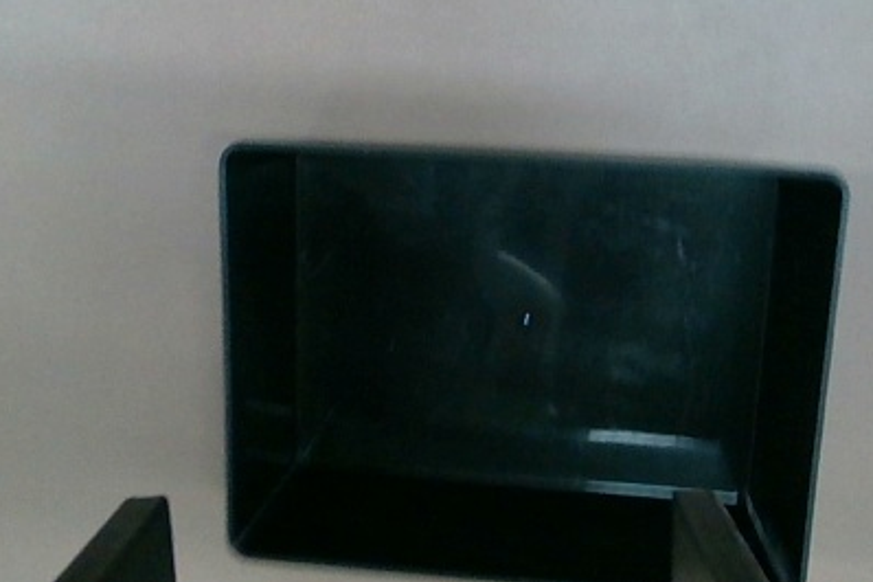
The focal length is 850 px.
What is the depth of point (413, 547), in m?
0.500
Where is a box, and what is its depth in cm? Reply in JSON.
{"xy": [266, 350], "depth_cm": 52.9}
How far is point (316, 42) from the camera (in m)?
0.540
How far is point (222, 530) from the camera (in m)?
0.603
